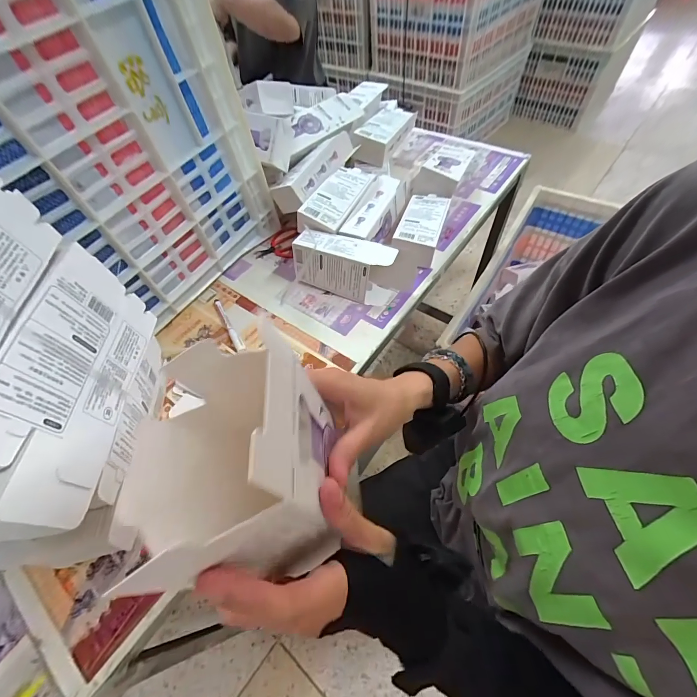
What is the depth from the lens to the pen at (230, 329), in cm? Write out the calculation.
Edges: (216, 299), (241, 351)
Actual span parallel to the image plane ≈ 10.5 cm
Apparent span = √((241 - 216)² + (351 - 299)²) = 58 px
Focal length ≈ 330 px
Distance from the camera = focal length · actual span / apparent span = 330 · 10.5 / 58 = 59.7 cm
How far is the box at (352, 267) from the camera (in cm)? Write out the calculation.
Edges: (296, 237), (392, 266)
Actual span parallel to the image plane ≈ 18.4 cm
Apparent span = √((392 - 296)² + (266 - 237)²) = 100 px
Distance from the camera = focal length · actual span / apparent span = 330 · 18.4 / 100 = 60.7 cm
